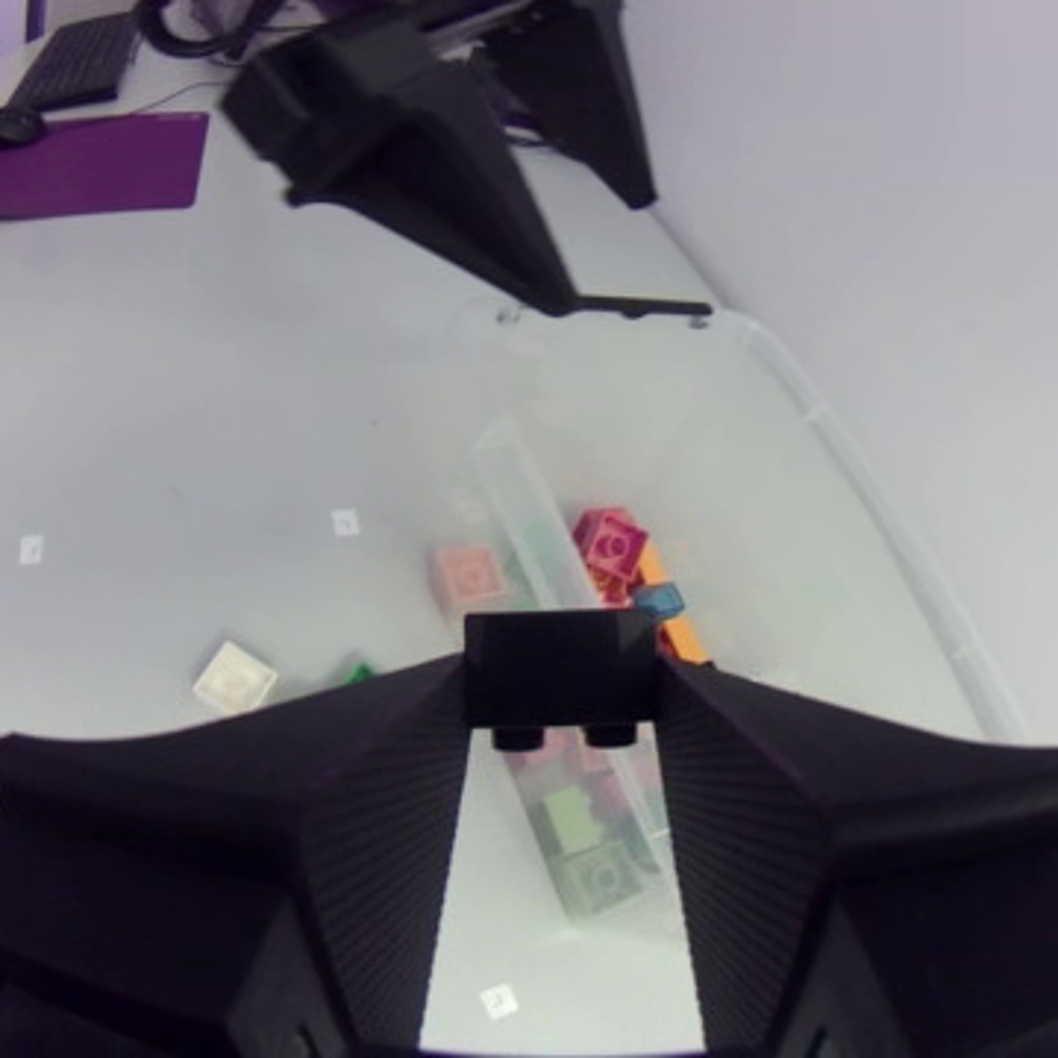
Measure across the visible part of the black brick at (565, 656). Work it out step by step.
Physical size ≈ 1.8 cm
Endpoints: (563, 609), (568, 727)
Size in the image = sqrt((568 - 563)^2 + (727 - 609)^2) = 118 px
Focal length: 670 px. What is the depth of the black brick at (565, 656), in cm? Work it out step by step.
Distance from the camera = focal length * physical size / size in the image = 670 * 1.8 / 118 = 10.2 cm
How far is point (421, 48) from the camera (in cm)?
12.9
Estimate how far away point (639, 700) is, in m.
0.10
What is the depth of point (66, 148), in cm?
50.6
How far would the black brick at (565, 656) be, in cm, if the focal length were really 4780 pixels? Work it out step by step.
Distance from the camera = focal length * physical size / size in the image = 4780 * 1.8 / 118 = 72.9 cm
